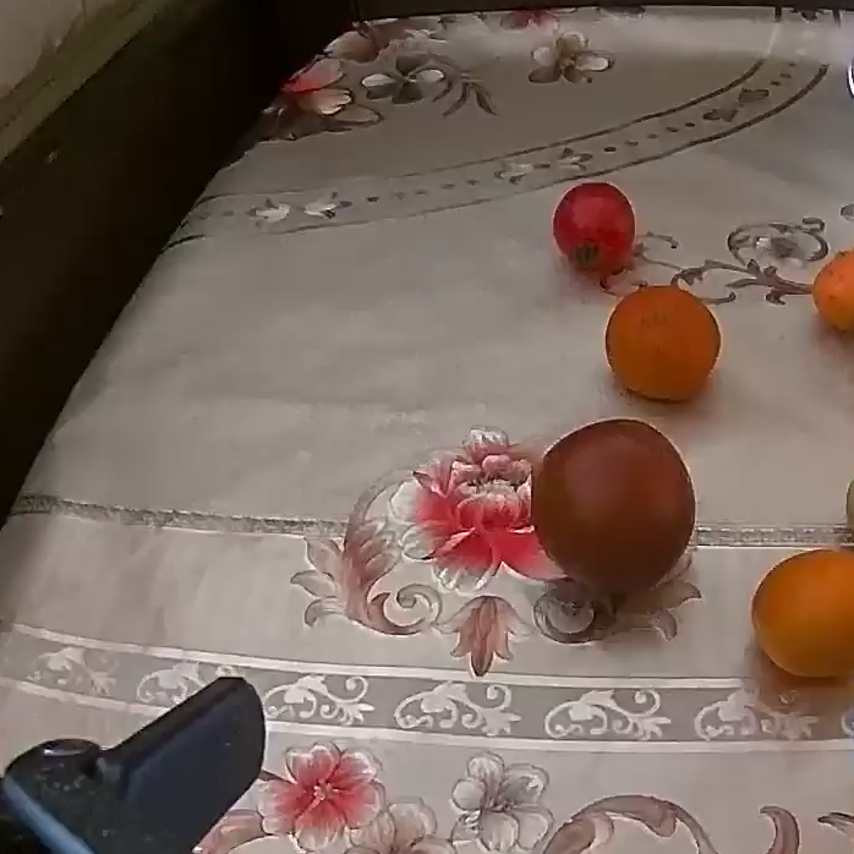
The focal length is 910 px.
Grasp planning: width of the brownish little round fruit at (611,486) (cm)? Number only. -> 4.0
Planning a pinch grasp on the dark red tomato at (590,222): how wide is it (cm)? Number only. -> 2.9
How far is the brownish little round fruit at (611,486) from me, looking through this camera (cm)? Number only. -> 21.9
